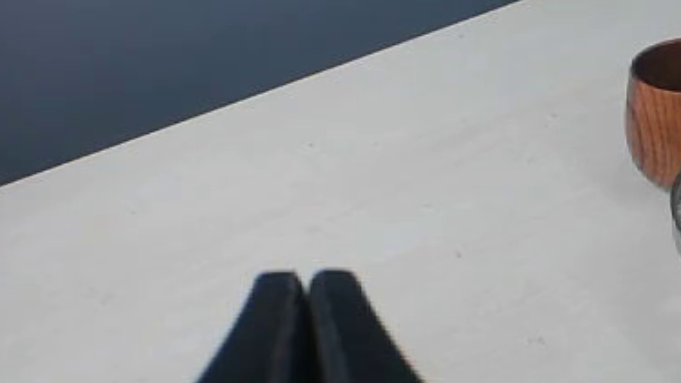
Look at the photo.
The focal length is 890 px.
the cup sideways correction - Right 217 mm.
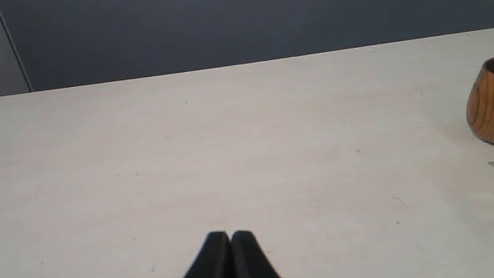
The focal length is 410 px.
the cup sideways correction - Right 270 mm.
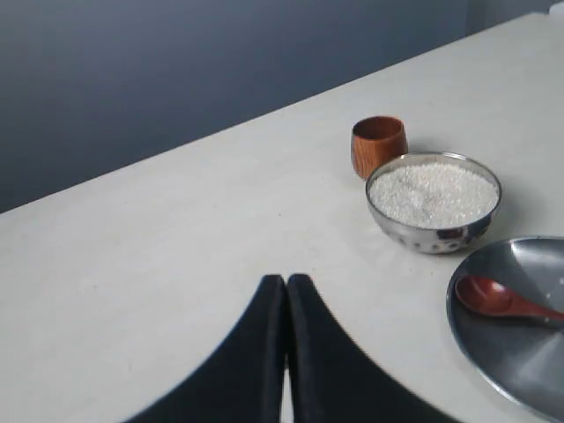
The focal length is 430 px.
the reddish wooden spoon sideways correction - Right 194 mm.
